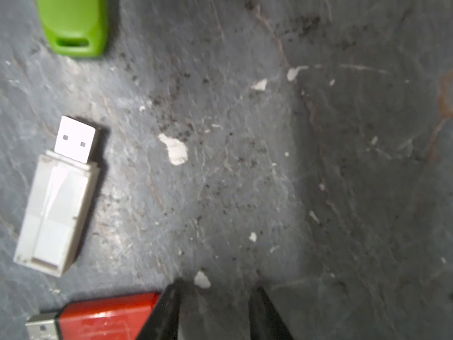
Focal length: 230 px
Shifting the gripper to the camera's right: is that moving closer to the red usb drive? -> no
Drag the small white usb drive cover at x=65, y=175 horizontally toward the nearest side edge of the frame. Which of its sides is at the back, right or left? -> right
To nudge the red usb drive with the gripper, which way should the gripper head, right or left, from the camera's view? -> left
